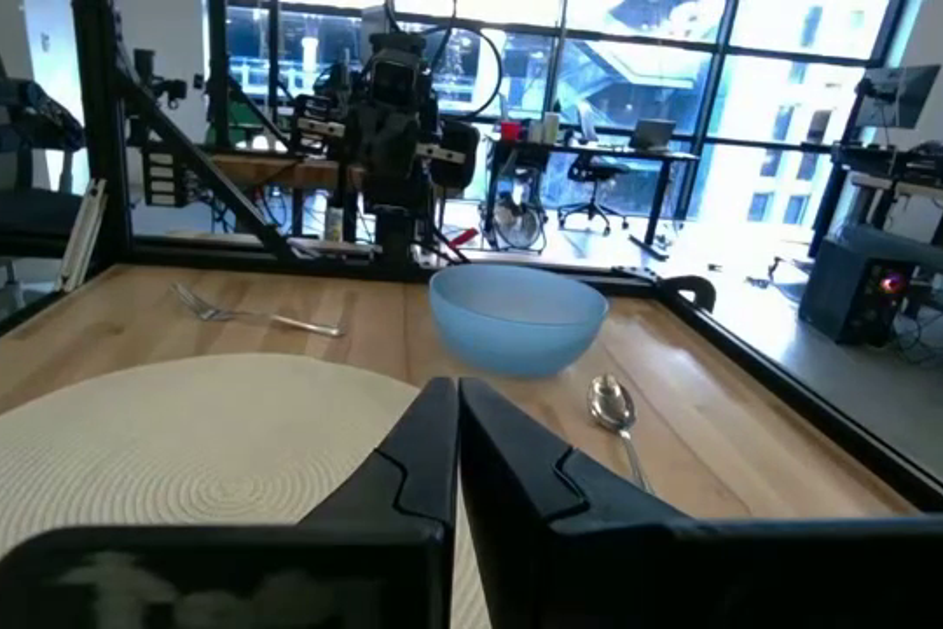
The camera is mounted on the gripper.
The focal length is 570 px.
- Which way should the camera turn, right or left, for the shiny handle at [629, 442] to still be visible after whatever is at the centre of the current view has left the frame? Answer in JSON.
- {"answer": "right"}
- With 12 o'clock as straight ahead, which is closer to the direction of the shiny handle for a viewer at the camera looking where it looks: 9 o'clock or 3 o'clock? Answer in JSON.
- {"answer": "3 o'clock"}
